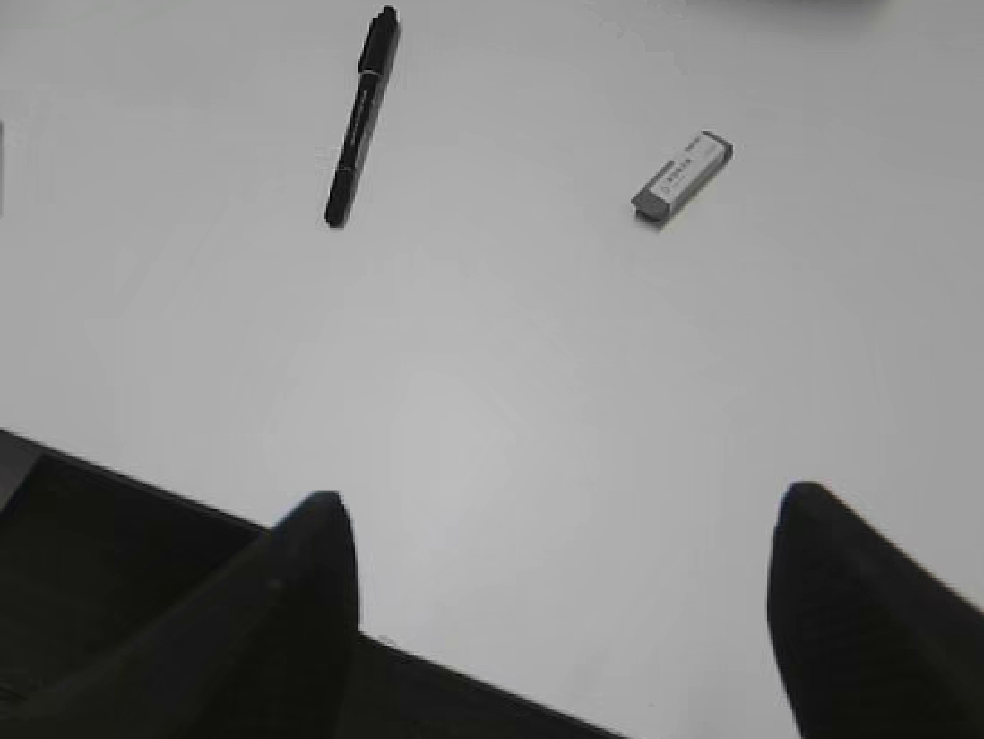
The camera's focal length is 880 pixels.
What's the move from fingertips to the black pen, per gripper axis in centimetres? No need to be exact. Number only. Count right and up and forward as positive.
Answer:
[-9, 5, 39]
Left/right offset of the grey-and-white eraser with respect to the end effector in centimetres? No need to be exact. Number only. Count right as positive.
Answer:
7
How far must you still advance to be level with the grey-and-white eraser in centimetres? No need to be exact. Number only.
Answer:
32
